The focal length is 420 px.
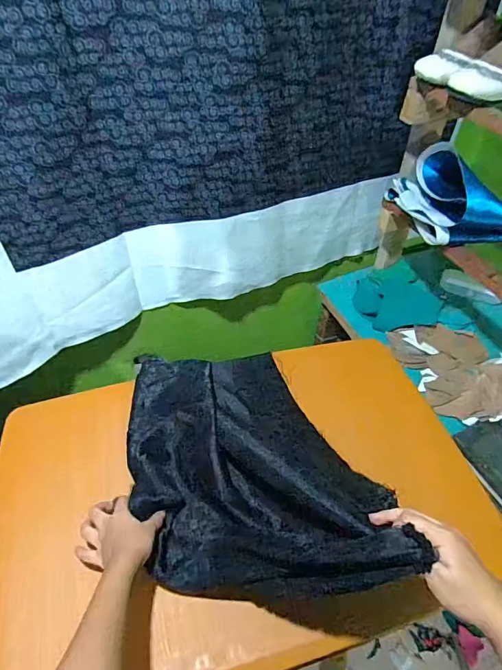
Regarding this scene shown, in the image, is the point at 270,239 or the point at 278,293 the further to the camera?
the point at 278,293

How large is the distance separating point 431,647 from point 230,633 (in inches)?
34.98

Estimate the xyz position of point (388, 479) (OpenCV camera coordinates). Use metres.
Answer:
(0.244, 0.256, 0.746)

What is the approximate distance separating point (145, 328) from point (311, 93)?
0.686 meters

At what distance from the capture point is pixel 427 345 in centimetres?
99.5

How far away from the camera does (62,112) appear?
66.7 cm

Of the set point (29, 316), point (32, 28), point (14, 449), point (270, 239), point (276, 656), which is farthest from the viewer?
point (270, 239)

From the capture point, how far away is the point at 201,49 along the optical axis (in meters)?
0.693

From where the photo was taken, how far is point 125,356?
3.801 feet

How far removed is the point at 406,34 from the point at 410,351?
0.656 metres

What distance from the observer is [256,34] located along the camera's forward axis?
711 millimetres

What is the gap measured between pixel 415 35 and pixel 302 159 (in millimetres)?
315

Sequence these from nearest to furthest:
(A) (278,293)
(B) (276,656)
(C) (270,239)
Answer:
1. (B) (276,656)
2. (C) (270,239)
3. (A) (278,293)

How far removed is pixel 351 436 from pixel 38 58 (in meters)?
0.784

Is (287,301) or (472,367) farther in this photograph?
(287,301)

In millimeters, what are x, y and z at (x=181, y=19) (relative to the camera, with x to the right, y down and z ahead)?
(-109, -492, 658)

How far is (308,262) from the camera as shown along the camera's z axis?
3.892 ft

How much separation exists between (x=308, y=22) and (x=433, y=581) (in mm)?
854

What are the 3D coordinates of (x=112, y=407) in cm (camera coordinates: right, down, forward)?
(-24.0, 12.5, 72.9)

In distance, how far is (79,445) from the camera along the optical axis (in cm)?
69.3

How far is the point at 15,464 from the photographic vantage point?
0.661 m

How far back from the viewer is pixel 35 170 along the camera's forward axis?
694mm

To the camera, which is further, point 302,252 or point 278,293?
point 278,293
